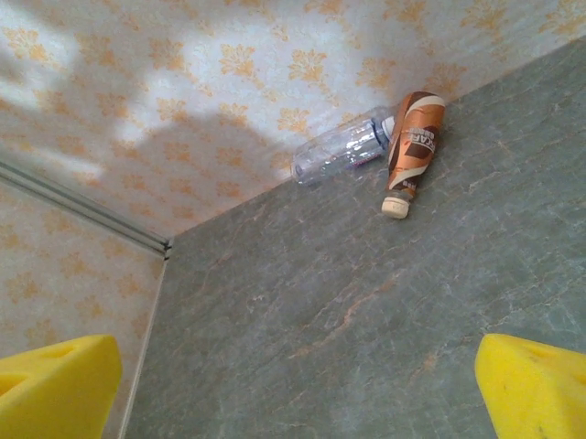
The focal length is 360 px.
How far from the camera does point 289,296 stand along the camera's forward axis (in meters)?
0.52

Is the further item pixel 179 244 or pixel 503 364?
pixel 179 244

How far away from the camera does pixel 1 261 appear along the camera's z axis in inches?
24.64

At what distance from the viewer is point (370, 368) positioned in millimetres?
397

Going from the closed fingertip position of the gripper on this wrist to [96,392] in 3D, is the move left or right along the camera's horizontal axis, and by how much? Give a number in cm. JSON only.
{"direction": "left", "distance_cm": 4.8}

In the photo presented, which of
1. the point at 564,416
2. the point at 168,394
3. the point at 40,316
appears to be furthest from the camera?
the point at 40,316

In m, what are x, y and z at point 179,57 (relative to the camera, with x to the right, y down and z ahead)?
(-0.159, -0.215, 0.480)

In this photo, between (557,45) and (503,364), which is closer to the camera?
(503,364)

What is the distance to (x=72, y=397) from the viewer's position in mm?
75

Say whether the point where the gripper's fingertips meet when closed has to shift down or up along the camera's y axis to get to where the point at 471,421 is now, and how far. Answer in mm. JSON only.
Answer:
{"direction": "down", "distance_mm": 148}

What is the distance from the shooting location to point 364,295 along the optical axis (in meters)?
0.45

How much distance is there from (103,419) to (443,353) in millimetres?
345

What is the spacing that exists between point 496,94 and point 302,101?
262 millimetres

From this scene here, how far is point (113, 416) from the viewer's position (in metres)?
0.66

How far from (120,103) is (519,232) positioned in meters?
0.57

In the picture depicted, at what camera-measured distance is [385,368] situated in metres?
0.39

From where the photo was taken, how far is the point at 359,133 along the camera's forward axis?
0.53 metres

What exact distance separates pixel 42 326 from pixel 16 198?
0.25 metres

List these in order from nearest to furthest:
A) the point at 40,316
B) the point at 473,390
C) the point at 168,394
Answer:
the point at 473,390
the point at 168,394
the point at 40,316

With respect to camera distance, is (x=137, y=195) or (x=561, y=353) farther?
(x=137, y=195)

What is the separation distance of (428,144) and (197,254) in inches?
19.62

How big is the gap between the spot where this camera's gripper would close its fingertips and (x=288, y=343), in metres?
0.41

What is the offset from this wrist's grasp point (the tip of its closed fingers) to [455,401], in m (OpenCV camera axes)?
(0.148, 0.138, 0.238)

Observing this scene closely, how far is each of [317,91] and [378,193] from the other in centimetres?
17.1

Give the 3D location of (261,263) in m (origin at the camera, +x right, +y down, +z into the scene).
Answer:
(-0.059, 0.079, 0.595)

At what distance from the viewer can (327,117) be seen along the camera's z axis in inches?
21.74

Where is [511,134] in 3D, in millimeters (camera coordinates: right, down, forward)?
(257, -98, 425)
